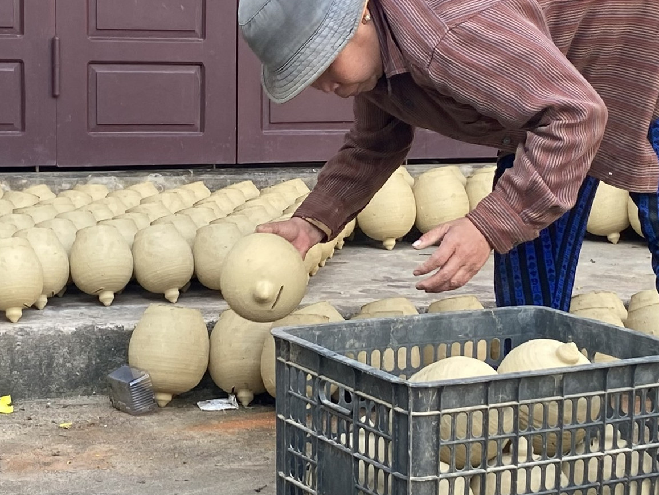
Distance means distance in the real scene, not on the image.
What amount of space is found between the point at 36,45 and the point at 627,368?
4.15m

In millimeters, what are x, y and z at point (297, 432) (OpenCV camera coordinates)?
(-69, 394, 2754)

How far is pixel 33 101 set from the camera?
6008mm

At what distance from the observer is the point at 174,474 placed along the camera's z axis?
3.30m

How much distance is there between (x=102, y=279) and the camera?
422 cm

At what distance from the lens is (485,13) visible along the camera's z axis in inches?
99.3

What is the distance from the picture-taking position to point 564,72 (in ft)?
8.31

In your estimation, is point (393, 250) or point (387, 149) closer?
point (387, 149)

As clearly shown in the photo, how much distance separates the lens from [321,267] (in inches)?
191

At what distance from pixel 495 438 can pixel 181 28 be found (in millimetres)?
4153

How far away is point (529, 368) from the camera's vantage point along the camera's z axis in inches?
103

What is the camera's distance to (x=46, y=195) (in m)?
5.46

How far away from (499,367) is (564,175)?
445mm

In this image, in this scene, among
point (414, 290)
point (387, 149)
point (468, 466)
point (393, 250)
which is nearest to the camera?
point (468, 466)

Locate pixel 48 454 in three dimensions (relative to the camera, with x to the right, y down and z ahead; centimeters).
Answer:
(-74, 55, 346)

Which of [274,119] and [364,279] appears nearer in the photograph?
[364,279]

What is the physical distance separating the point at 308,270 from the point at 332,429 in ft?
5.35

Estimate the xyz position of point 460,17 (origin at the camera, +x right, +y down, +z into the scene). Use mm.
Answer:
(259, -454, 2520)

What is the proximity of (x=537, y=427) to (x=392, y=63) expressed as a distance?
0.81 m

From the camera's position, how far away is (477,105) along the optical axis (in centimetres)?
257

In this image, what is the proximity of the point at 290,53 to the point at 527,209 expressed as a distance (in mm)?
569

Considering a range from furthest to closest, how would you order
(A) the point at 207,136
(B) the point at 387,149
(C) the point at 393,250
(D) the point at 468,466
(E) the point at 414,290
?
(A) the point at 207,136, (C) the point at 393,250, (E) the point at 414,290, (B) the point at 387,149, (D) the point at 468,466

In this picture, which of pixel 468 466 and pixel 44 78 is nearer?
pixel 468 466
